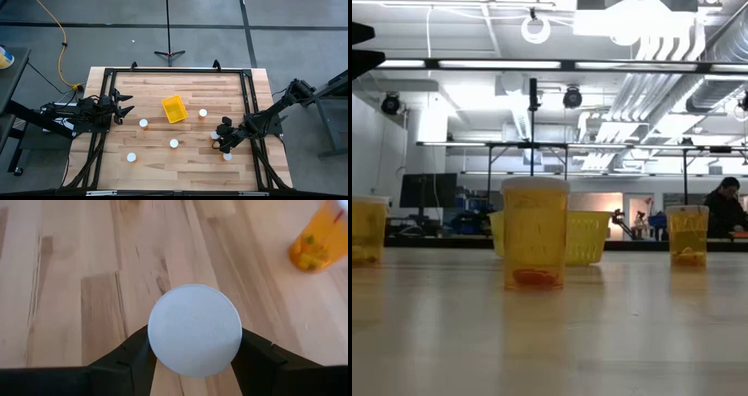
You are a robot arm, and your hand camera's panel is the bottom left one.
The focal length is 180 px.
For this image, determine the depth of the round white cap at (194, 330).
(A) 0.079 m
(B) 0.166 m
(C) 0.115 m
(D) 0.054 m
A
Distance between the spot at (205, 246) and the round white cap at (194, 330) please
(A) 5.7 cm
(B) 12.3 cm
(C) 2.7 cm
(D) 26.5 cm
B
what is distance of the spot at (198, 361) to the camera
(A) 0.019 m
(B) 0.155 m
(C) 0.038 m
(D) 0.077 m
D
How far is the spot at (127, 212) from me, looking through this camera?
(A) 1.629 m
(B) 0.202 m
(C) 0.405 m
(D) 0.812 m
B
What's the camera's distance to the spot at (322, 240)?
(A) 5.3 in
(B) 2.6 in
A
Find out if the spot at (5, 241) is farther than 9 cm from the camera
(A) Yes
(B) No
A
